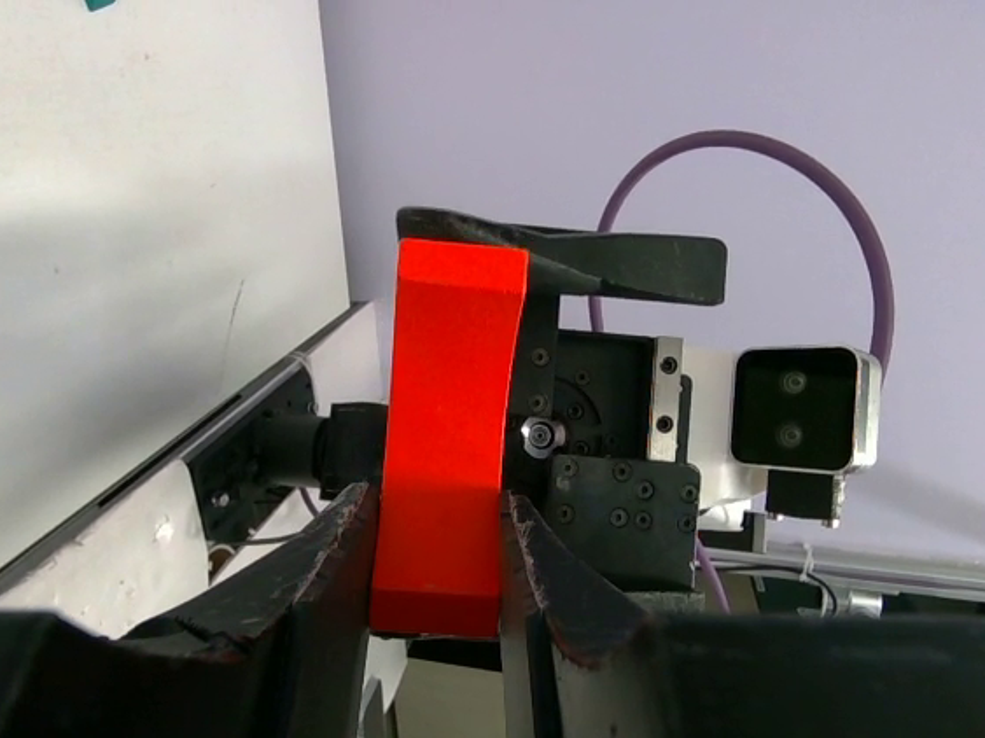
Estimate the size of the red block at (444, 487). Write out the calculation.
Real span ≈ 7.7 cm
Edges: (432, 633), (464, 246)
Span in pixels = √((464 − 432)² + (633 − 246)²) = 388 px
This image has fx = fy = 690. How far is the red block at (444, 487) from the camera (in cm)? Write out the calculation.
Distance = focal length × real span / span in pixels = 690 × 7.7 / 388 = 13.7 cm
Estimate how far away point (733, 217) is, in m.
0.69
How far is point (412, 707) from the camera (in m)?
2.69
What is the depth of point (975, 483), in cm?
74.3
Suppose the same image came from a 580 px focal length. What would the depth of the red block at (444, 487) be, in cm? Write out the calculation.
Distance = focal length × real span / span in pixels = 580 × 7.7 / 388 = 11.5 cm
